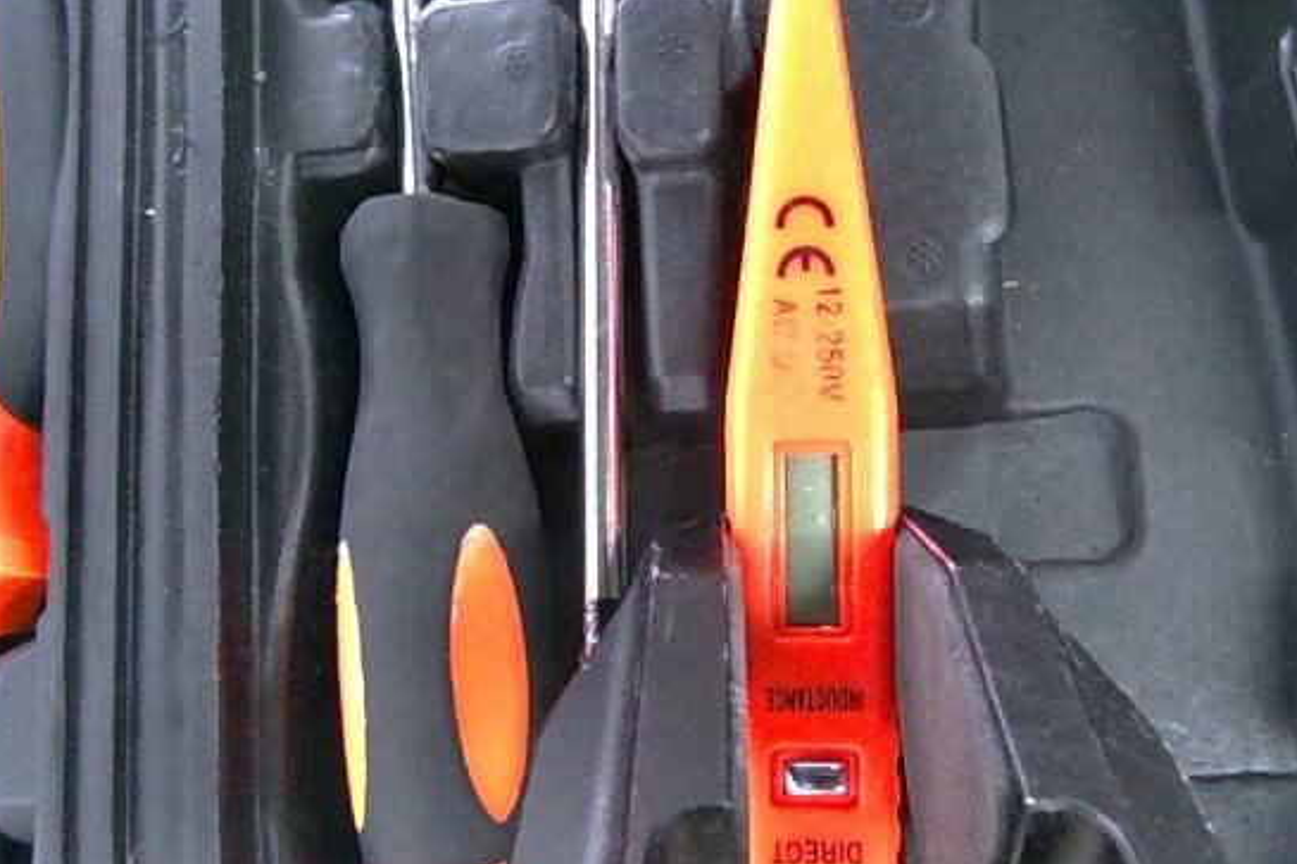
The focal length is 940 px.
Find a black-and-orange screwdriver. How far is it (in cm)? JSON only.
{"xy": [439, 636], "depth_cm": 9.7}
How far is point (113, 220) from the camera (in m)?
0.102
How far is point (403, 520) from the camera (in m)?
0.100
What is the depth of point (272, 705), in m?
0.101
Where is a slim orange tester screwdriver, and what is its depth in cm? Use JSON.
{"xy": [807, 465], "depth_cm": 9.1}
